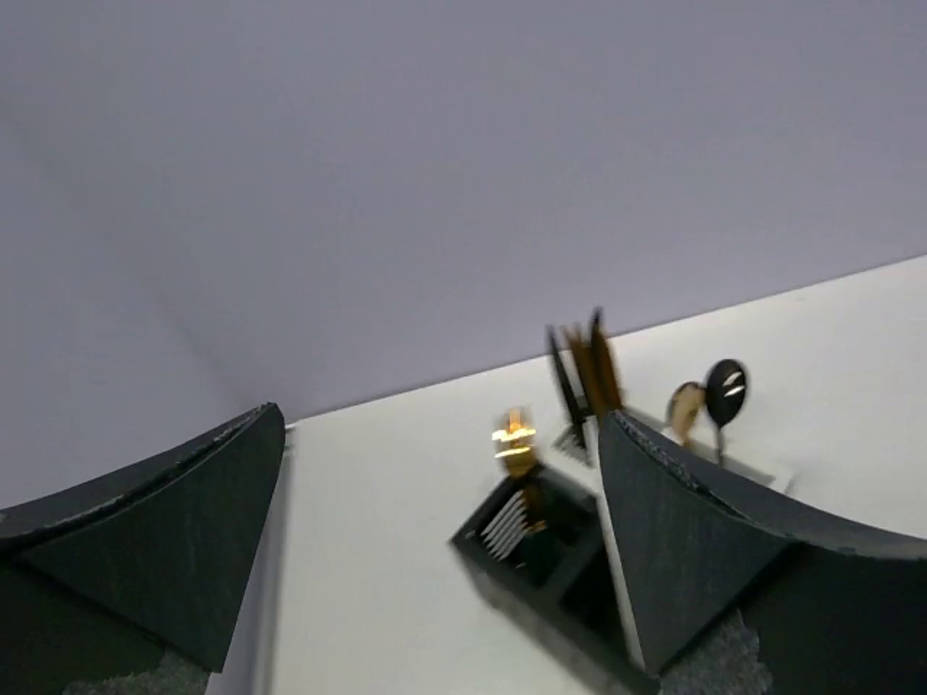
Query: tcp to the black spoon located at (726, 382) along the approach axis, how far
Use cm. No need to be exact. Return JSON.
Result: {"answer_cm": 19}
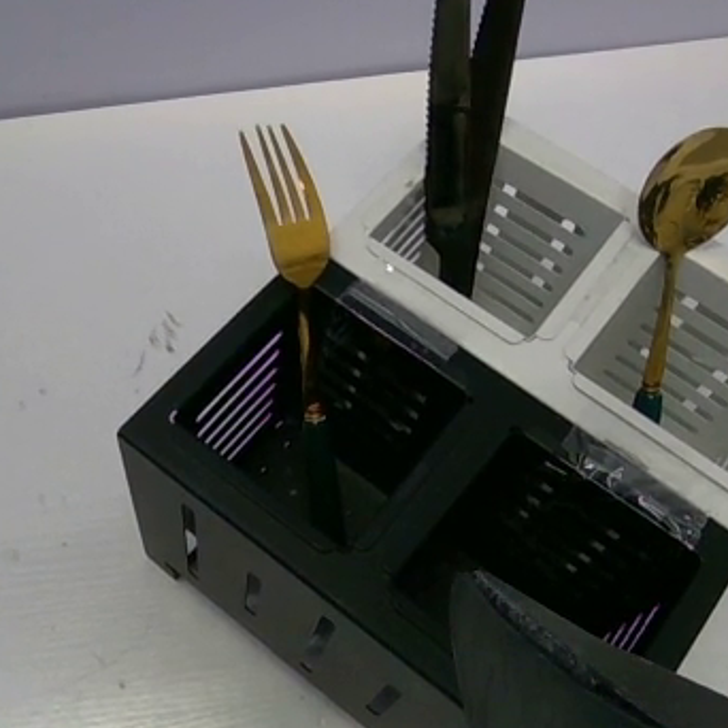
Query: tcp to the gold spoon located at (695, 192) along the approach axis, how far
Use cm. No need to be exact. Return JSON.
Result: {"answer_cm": 19}
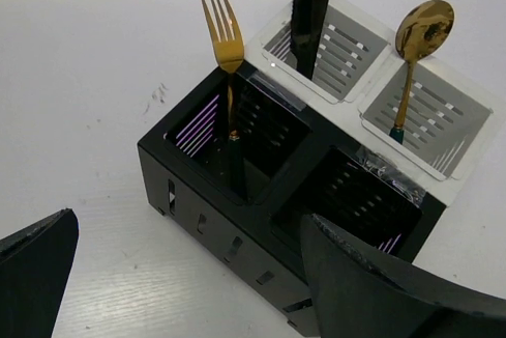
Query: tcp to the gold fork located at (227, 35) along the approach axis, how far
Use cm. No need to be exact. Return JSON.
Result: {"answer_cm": 18}
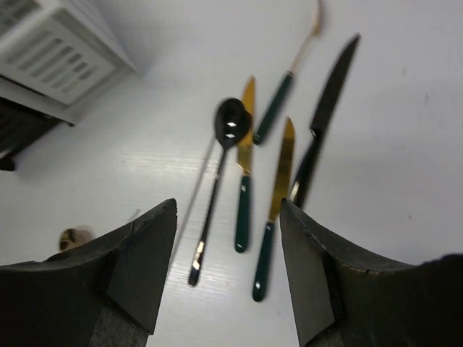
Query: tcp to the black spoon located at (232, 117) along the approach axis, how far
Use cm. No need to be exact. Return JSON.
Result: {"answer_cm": 16}
